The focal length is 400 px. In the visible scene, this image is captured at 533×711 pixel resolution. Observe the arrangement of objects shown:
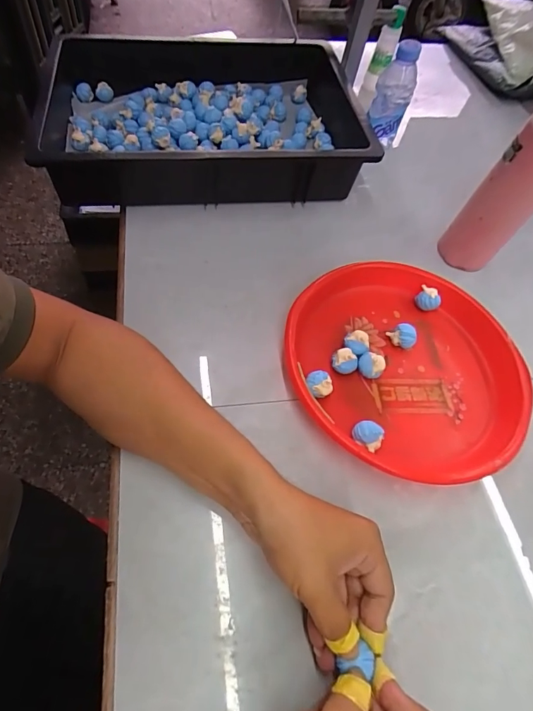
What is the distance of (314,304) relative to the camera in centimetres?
47.5

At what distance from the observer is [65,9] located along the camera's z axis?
133.4 cm

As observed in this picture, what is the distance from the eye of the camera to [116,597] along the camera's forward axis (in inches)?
13.66

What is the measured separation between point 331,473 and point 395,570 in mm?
92

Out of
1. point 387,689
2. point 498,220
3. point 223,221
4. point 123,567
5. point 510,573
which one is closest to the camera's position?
point 387,689

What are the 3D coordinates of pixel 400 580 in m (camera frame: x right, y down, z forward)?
(0.112, 0.191, 0.385)

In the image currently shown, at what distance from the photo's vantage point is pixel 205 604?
13.84 inches

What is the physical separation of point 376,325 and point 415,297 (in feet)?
0.211

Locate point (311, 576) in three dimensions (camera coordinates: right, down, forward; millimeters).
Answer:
(29, 151, 304)

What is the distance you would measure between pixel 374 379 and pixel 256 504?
0.209m

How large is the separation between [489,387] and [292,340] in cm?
21.9

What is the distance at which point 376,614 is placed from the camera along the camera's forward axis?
13.03 inches

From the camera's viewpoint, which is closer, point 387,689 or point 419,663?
point 387,689

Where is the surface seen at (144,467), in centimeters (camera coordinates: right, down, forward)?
(-11.6, 10.2, 37.9)

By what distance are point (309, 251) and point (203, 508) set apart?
34.5 centimetres

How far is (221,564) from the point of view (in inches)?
14.25

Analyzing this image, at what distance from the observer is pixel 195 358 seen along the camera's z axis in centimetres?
45.7

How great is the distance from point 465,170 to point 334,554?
755 millimetres

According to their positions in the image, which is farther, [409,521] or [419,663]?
[409,521]

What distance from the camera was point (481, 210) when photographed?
19.27 inches

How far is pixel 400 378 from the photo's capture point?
0.473 metres

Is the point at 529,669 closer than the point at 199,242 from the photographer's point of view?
Yes

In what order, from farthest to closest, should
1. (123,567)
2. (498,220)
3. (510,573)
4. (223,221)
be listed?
(223,221) > (498,220) > (510,573) > (123,567)
